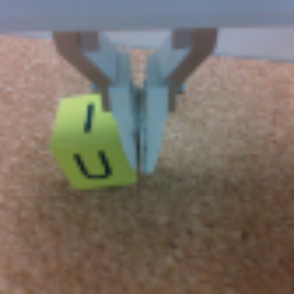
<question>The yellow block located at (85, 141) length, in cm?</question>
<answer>4.5 cm</answer>
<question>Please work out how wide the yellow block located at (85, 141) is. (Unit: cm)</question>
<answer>2.9 cm</answer>
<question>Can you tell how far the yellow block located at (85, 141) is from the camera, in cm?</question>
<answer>16.3 cm</answer>
